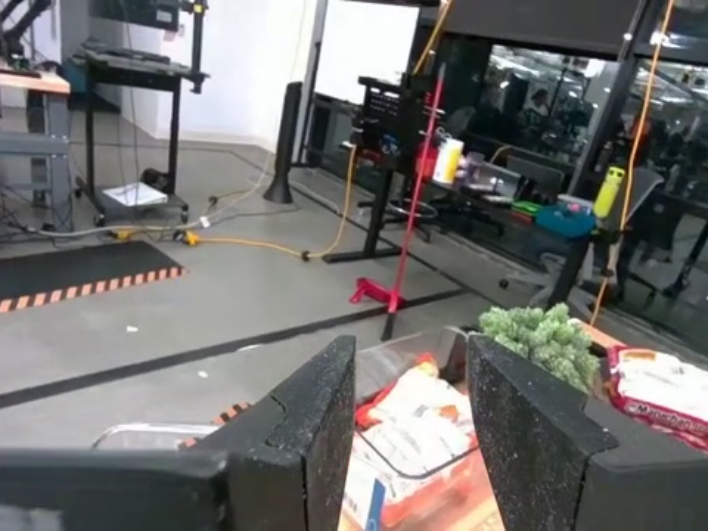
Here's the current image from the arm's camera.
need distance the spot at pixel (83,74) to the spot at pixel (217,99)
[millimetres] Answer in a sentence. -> Taking depth into account, the spot at pixel (83,74) and the spot at pixel (217,99) are 2191 millimetres apart.
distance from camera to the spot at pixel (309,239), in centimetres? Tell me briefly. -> The depth of the spot at pixel (309,239) is 339.6 centimetres.
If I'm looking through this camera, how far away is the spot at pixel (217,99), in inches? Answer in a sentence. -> The range from the camera to the spot at pixel (217,99) is 187.6 inches.
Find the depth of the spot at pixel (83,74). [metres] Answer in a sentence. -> The estimated depth of the spot at pixel (83,74) from the camera is 2.660 metres.
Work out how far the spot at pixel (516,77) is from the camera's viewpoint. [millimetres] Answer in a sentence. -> Seen from the camera, the spot at pixel (516,77) lies at a depth of 3515 millimetres.
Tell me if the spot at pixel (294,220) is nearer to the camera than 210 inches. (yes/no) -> Yes
